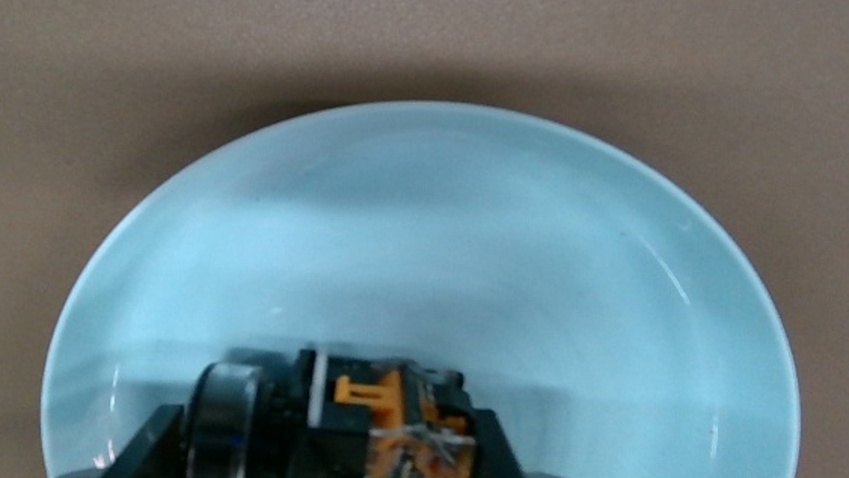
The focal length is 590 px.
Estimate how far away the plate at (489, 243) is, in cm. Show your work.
Actual span ≈ 15.8 cm
Edges: (85, 268), (790, 358)
Span in pixels = √((790 - 85)² + (358 - 268)²) = 711 px
Distance from the camera = focal length · actual span / span in pixels = 590 · 15.8 / 711 = 13.1 cm
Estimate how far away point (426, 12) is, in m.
0.127
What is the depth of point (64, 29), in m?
0.130
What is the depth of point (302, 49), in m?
0.130
